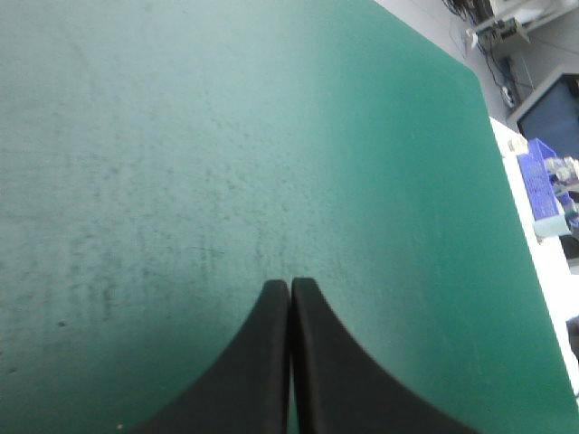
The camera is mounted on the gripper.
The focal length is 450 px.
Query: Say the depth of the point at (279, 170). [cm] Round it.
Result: 41 cm
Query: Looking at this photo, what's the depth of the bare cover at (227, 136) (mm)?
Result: 380 mm
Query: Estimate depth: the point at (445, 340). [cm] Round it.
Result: 51 cm
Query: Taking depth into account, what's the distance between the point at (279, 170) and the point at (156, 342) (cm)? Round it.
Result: 19 cm
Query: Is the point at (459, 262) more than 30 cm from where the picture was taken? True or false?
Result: true
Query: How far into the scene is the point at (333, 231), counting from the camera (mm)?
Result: 439 mm
